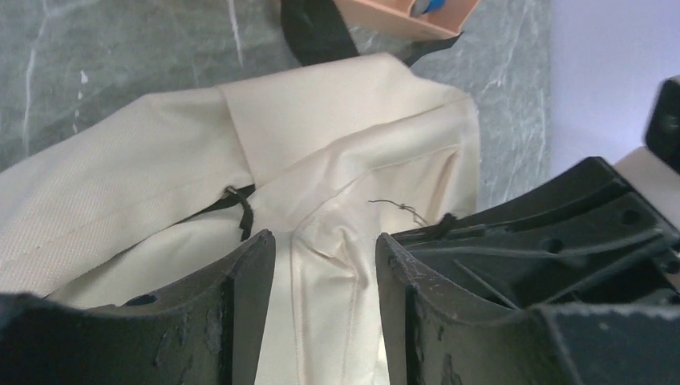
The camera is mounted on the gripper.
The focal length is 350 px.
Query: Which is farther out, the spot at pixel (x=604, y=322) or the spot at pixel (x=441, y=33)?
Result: Looks like the spot at pixel (x=441, y=33).
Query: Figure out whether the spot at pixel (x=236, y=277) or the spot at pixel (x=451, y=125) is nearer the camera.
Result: It looks like the spot at pixel (x=236, y=277) is nearer.
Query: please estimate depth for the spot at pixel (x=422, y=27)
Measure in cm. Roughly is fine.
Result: About 34 cm.
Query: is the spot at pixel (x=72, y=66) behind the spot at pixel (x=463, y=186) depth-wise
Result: no
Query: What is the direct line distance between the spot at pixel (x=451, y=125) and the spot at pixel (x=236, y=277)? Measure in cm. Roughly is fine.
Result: Somewhere around 23 cm.
